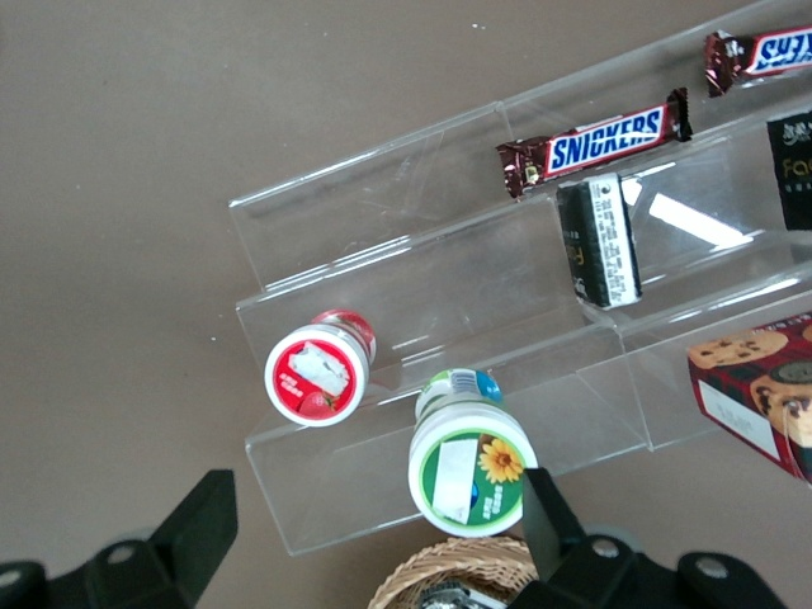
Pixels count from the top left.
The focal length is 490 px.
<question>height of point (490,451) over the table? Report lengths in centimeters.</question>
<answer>23.4 cm.</answer>
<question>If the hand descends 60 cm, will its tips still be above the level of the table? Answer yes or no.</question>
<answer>No.</answer>
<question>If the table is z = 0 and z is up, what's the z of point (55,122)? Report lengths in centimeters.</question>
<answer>0.0 cm.</answer>
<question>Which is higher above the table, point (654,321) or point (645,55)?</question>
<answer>Point (654,321).</answer>
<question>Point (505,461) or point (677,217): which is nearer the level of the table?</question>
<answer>Point (677,217).</answer>
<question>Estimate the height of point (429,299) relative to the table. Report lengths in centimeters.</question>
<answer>2.1 cm.</answer>
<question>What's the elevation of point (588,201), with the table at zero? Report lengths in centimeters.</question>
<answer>14.4 cm.</answer>
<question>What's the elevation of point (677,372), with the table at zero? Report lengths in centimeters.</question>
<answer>14.9 cm.</answer>
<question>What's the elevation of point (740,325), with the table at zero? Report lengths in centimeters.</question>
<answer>15.3 cm.</answer>
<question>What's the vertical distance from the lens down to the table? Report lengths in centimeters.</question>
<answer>42.6 cm.</answer>
